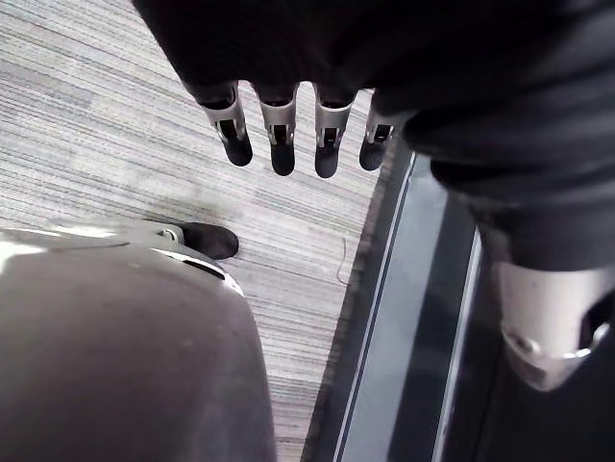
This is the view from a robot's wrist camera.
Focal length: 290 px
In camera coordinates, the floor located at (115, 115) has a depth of 52.0 cm.
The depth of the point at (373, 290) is 54.9 cm.
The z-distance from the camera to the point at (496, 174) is 6.6 cm.
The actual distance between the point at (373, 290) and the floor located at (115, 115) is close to 56.1 cm.
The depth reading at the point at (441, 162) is 7.8 cm.
